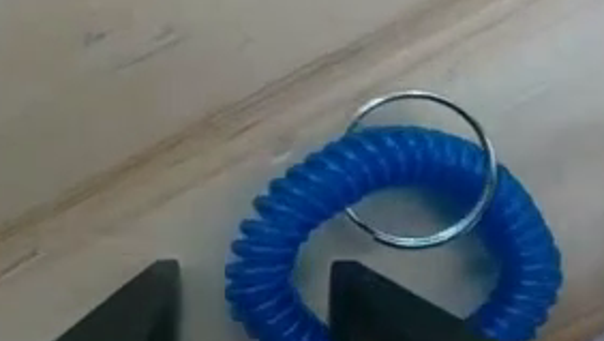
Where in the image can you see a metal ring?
(418, 174)

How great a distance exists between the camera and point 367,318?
92 millimetres

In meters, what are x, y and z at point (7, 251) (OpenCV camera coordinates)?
(-0.043, 0.012, 0.095)

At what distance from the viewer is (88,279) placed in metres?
0.10

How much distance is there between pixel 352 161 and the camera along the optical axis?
0.332ft

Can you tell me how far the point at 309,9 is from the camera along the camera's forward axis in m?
0.11

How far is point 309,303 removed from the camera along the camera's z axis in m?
0.11

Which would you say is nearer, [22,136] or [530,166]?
[22,136]

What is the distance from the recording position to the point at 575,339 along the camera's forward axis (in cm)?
13.6

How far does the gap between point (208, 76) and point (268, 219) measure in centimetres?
2.3

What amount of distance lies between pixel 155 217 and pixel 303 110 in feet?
0.09

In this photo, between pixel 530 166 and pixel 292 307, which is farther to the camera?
pixel 530 166

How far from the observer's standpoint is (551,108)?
0.12 meters

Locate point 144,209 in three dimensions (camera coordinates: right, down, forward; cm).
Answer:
(-2.4, 0.6, 10.2)

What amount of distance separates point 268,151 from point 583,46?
58mm

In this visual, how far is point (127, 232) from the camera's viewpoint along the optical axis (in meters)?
0.10
